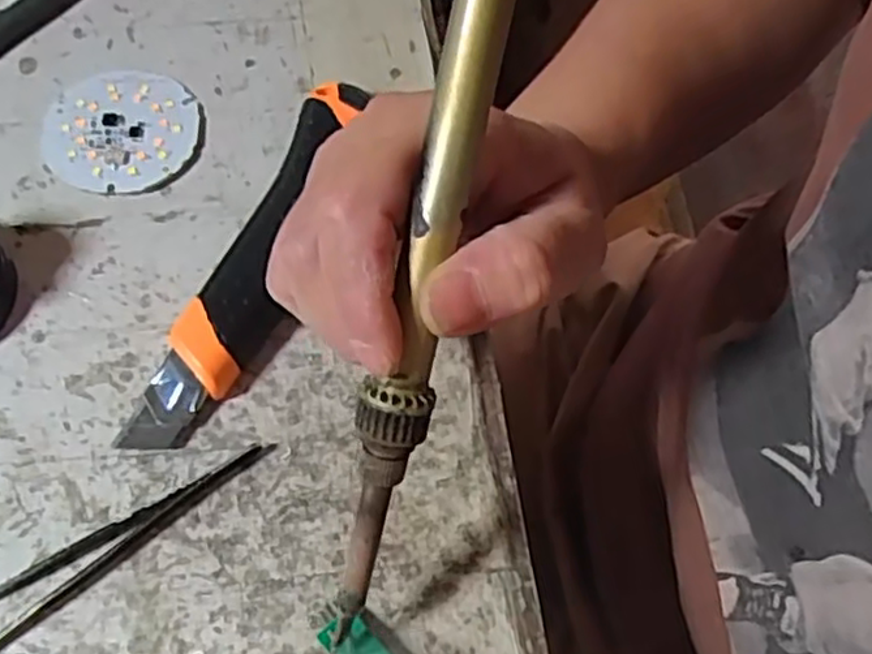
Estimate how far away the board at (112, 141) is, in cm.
32.9
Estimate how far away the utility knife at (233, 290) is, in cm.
29.8
